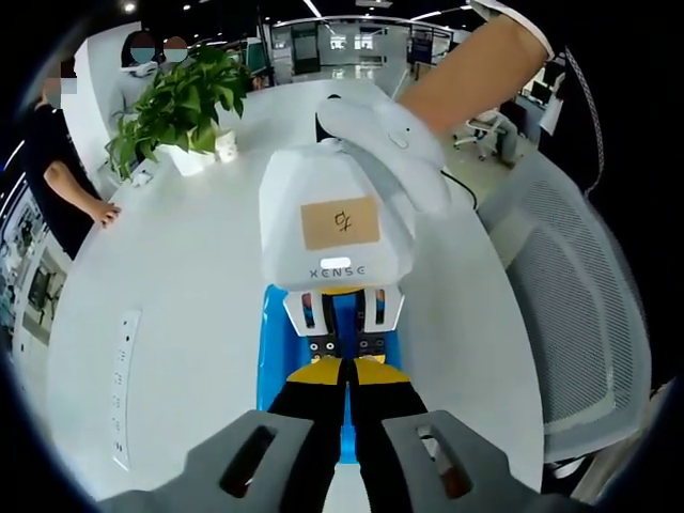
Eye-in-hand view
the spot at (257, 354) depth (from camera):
22.3cm
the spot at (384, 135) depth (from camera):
6.7cm
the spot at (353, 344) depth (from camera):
22.7cm
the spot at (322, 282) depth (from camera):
7.8cm
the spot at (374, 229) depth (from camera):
7.4cm
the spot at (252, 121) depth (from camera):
68.6cm
